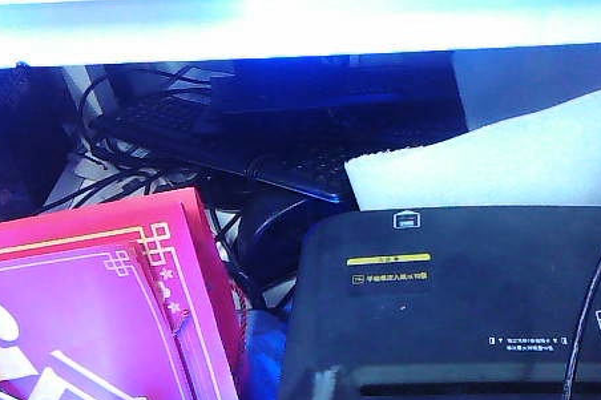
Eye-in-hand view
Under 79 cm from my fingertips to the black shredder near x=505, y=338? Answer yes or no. Yes.
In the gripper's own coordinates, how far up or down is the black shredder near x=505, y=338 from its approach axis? 25.6 cm down.
